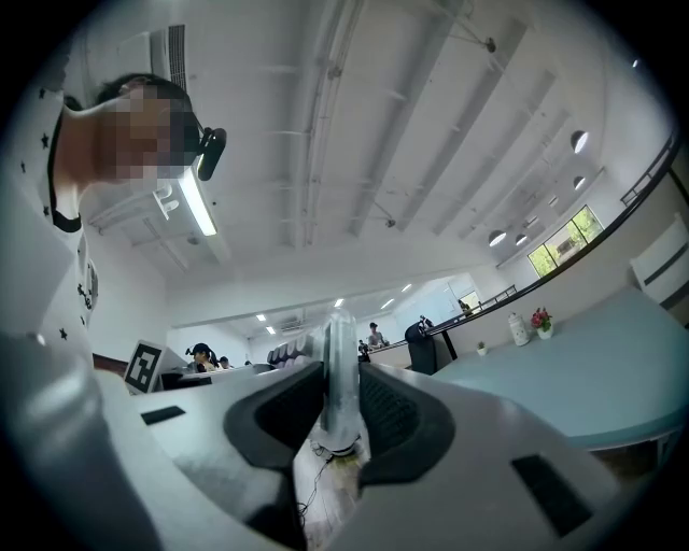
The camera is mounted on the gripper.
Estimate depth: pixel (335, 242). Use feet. 11.2 ft
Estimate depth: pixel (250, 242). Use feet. 8.8 ft
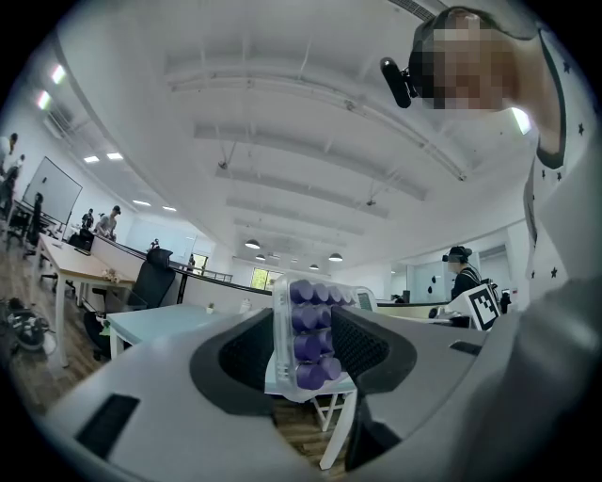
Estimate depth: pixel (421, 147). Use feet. 5.5 ft
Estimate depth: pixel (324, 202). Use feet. 13.4 ft
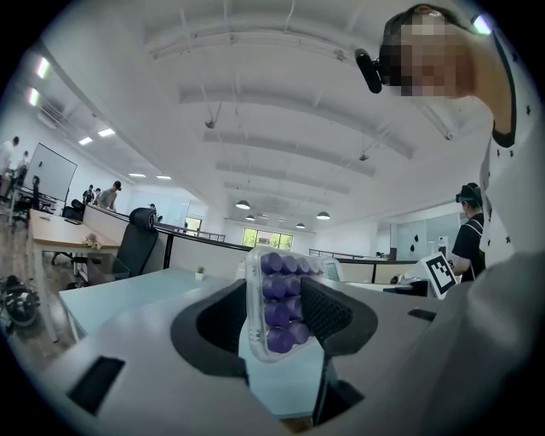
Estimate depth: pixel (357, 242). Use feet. 13.2 ft
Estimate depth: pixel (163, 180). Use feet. 13.1 ft
